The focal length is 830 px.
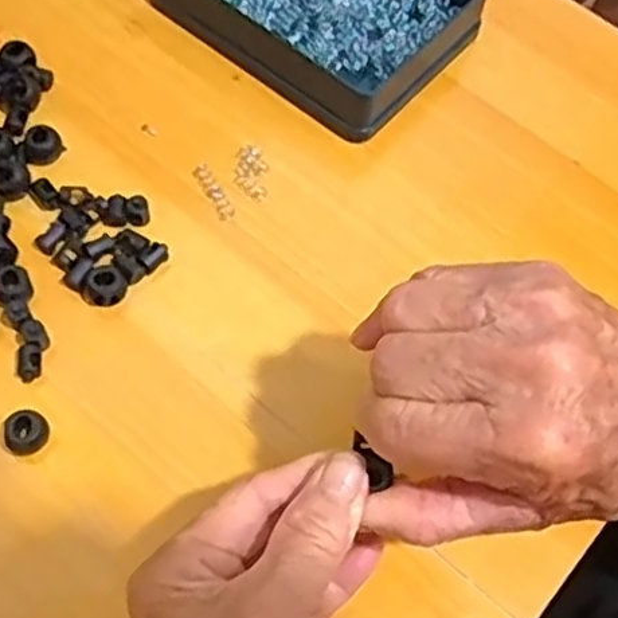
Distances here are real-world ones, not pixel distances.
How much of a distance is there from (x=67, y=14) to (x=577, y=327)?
1.096 feet

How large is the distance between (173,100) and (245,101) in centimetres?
3.6

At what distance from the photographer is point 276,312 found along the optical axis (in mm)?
372

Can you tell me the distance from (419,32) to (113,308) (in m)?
0.218

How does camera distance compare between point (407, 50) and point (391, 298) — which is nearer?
point (391, 298)

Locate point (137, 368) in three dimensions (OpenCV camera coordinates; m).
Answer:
(-0.073, 0.026, 0.355)

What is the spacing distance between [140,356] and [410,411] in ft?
0.492

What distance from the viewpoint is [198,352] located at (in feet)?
1.186

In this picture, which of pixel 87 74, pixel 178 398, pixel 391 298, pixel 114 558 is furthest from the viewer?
pixel 87 74

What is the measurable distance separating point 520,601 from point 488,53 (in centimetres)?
28.8

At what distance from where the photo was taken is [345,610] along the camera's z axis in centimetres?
31.1

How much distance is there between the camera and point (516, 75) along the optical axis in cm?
45.6

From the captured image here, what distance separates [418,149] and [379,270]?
3.00 inches

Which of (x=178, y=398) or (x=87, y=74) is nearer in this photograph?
(x=178, y=398)

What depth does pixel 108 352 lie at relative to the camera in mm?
357

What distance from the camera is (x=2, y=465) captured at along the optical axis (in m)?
0.330

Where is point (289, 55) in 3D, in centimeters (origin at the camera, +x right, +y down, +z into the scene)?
(-1.0, -12.2, 41.4)

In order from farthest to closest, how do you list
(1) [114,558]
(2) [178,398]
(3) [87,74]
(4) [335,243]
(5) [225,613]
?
(3) [87,74] > (4) [335,243] > (2) [178,398] > (1) [114,558] > (5) [225,613]

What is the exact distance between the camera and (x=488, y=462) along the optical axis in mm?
237

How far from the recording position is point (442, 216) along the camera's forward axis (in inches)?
16.00

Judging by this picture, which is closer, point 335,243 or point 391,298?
point 391,298

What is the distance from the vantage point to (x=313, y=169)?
16.27 inches

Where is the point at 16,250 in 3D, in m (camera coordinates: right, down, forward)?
(-0.130, -0.026, 0.373)
